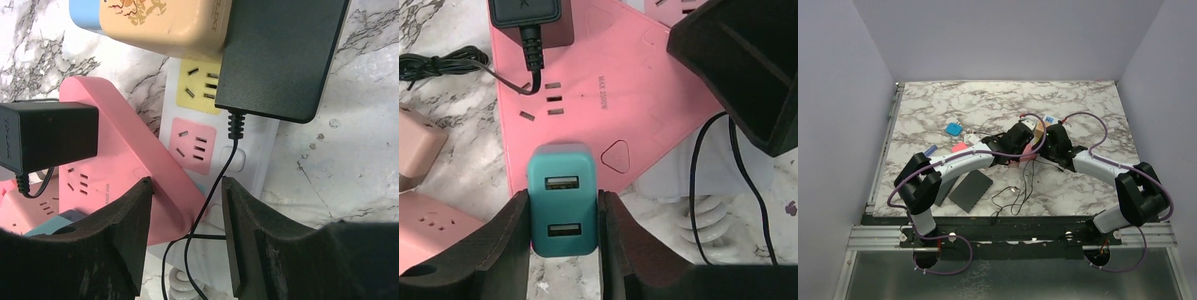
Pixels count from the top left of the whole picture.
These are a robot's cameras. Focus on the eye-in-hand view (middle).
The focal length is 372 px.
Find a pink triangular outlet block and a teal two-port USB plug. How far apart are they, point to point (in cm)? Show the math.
Pink triangular outlet block: at (602, 82), depth ≈ 18.1 cm
Teal two-port USB plug: at (562, 210), depth ≈ 13.9 cm
Offset in the image plane ≈ 5.8 cm
Depth offset = 18.1 − 13.9 = 4.2 cm
Distance = √(offset in the image plane² + depth offset²) = √(5.8² + 4.2²) = 7.2 cm
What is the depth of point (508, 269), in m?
0.09
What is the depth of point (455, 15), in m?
0.24
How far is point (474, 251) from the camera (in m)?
0.09
